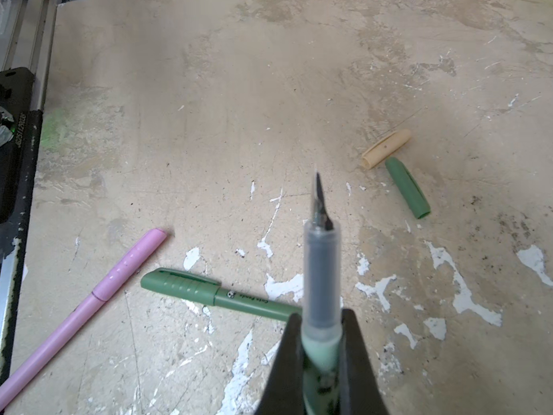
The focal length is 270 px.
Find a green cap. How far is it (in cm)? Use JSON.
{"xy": [406, 183], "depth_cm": 23.8}
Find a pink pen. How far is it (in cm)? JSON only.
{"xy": [134, 258], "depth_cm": 20.7}
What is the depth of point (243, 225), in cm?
23.1
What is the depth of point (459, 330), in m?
0.191
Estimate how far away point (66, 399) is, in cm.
17.4
